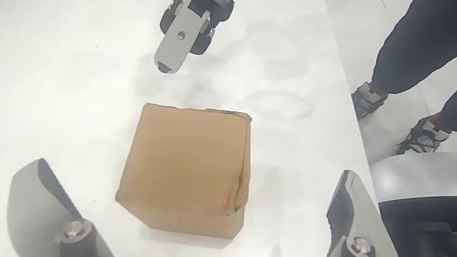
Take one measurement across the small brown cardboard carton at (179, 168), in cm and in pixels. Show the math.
Real size ≈ 8.3 cm
Opposite edges: (126, 161), (249, 178)
Size in pixels = √((249 - 126)² + (178 - 161)²) = 124 px
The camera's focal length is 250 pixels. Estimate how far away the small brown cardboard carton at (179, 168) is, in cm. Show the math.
Distance = focal length × real size / size in pixels = 250 × 8.3 / 124 = 16.7 cm
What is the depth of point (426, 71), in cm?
79.5
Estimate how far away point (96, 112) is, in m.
0.300
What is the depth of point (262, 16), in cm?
37.6
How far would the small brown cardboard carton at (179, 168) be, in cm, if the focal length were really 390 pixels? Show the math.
Distance = focal length × real size / size in pixels = 390 × 8.3 / 124 = 26.1 cm
